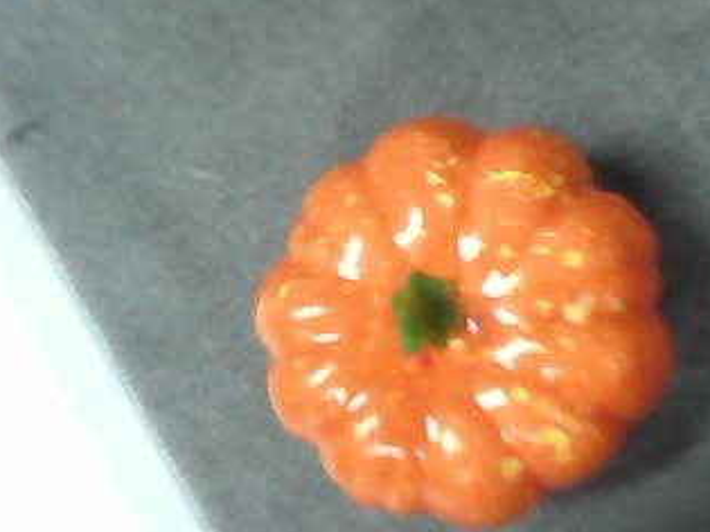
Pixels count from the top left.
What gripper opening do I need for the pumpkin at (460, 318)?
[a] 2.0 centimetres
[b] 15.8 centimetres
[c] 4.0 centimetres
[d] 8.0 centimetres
d
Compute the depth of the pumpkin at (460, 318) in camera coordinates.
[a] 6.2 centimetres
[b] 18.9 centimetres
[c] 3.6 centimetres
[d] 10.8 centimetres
b
